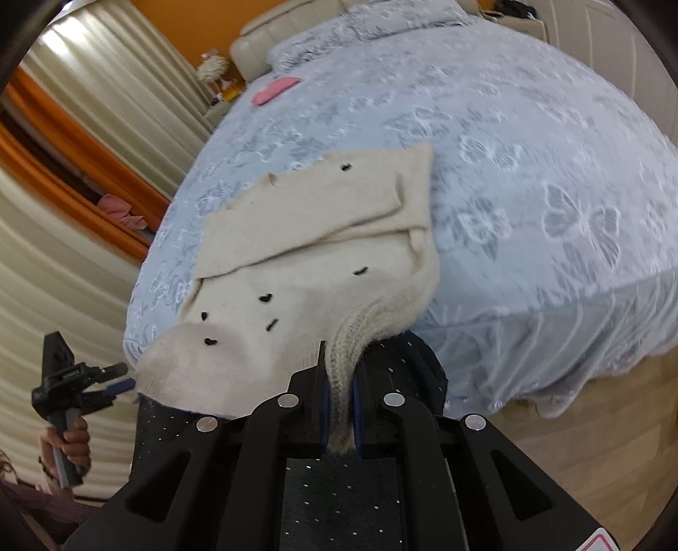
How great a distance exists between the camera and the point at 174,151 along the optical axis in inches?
58.81

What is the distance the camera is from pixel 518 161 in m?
0.328

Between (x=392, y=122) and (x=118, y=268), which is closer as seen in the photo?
(x=392, y=122)

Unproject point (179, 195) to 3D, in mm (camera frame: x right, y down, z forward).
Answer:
(-658, -366, 878)

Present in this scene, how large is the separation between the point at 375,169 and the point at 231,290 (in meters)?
0.333

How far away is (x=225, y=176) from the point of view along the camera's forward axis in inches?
28.63

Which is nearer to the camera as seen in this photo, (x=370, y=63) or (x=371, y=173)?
(x=371, y=173)

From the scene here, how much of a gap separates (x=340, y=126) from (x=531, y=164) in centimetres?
45.7

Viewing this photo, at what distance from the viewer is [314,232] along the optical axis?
397 millimetres

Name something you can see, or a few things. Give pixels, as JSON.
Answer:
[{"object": "ribbed hem", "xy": [343, 381]}, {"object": "wooden floor", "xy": [593, 444]}, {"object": "pillows", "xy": [381, 21]}]

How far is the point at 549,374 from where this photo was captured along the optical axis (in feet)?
0.962

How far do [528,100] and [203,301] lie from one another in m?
0.851

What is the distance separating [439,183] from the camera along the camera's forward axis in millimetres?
374

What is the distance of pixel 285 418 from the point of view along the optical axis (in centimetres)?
7.5

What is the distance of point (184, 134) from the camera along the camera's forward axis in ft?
5.120

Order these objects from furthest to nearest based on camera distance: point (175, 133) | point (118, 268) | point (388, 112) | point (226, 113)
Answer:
point (226, 113) → point (175, 133) → point (118, 268) → point (388, 112)

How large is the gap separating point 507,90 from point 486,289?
0.556 m

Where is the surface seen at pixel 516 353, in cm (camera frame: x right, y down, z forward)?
(22.9, 8.9, 27.8)
